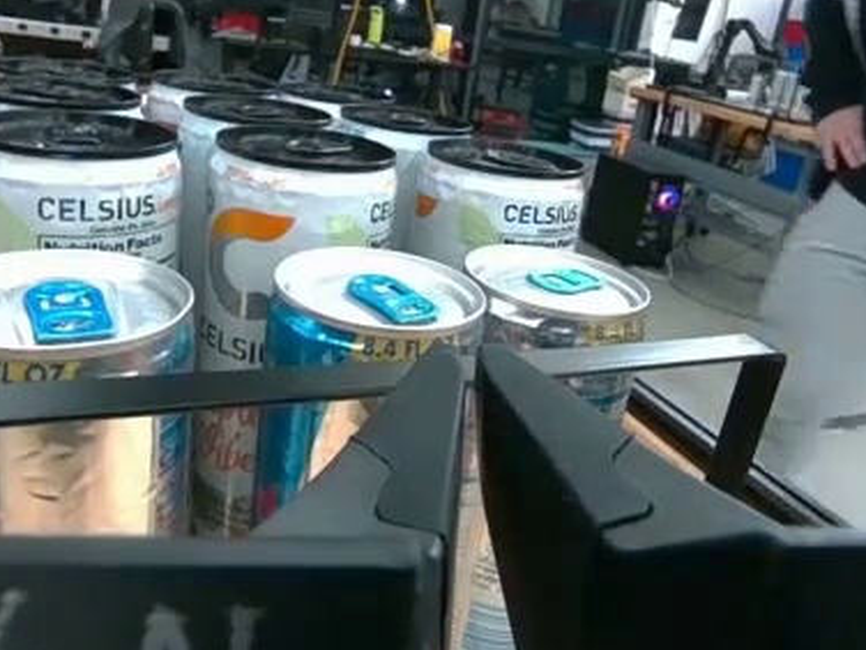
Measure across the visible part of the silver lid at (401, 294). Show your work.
Physical span ≈ 5.3 cm
Edge pixels: (274, 278), (484, 306)
Apparent span = √((484 - 274)² + (306 - 278)²) = 212 px
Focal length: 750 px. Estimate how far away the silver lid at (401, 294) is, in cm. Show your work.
Distance from the camera = focal length × physical span / apparent span = 750 × 5.3 / 212 = 18.8 cm
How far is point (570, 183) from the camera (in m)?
0.23
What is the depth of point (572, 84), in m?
4.48
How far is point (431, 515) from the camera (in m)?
0.06
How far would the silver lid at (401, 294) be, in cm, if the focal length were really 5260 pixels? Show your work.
Distance from the camera = focal length × physical span / apparent span = 5260 × 5.3 / 212 = 131.5 cm
